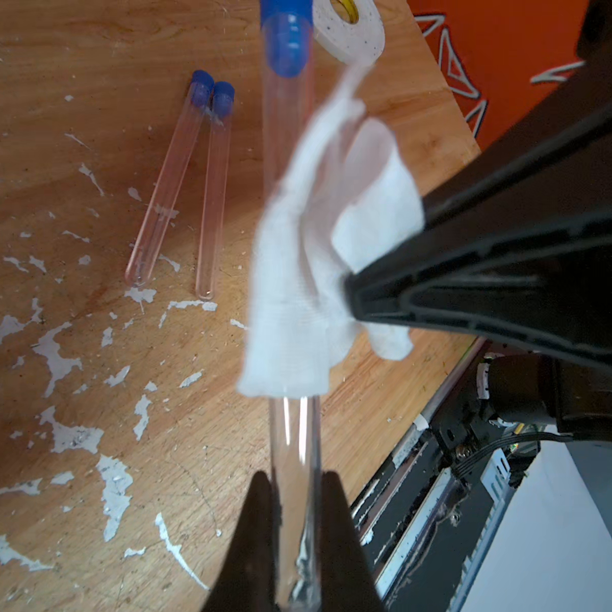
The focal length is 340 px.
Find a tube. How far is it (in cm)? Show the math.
Position in the image: (200, 90)
Edges: (133, 286), (206, 73)
Apparent size = sqrt((206 - 133)^2 + (286 - 73)^2) = 225 px
Real size: about 16.3 cm
Distance from the camera = focal length * real size / apparent size = 340 * 16.3 / 225 = 24.6 cm
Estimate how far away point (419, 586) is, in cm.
26.9
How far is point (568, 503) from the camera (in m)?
0.402
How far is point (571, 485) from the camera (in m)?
0.414
